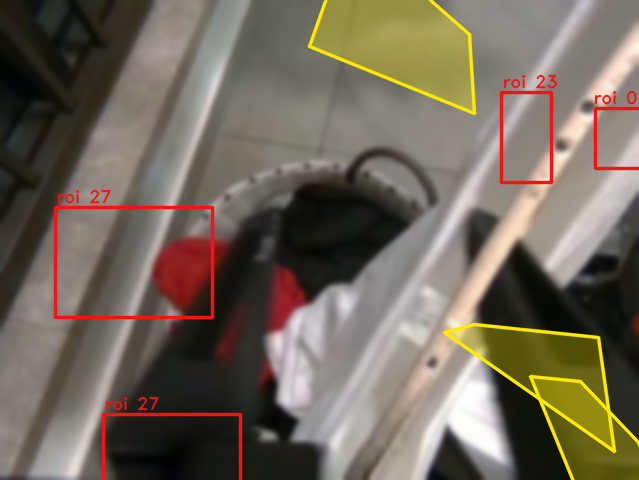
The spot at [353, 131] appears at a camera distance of 1125 mm.
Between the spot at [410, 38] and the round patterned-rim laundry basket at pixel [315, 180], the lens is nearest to the round patterned-rim laundry basket at pixel [315, 180].
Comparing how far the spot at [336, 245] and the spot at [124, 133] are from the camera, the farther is the spot at [124, 133].
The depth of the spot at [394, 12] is 1269 mm.
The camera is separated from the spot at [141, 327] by 906 mm.
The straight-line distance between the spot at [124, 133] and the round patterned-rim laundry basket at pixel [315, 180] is 347 mm.
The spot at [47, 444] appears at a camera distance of 696 mm.
